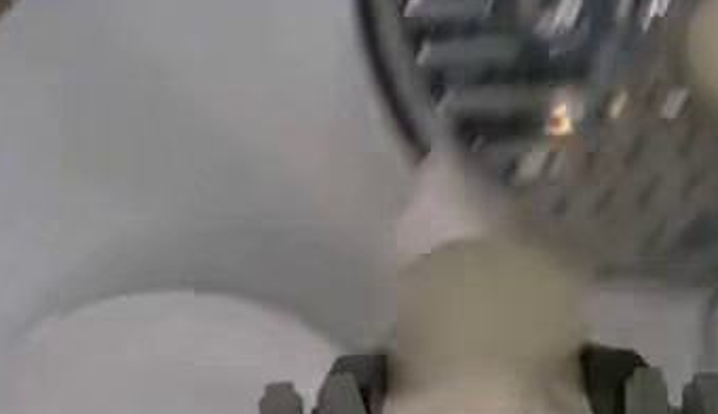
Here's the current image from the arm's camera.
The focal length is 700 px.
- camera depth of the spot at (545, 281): 0.223 m
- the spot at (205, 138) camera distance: 0.476 m
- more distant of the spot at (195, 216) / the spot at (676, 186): The spot at (195, 216)
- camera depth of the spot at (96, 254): 0.470 m
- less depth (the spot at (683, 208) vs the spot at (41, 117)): The spot at (683, 208)
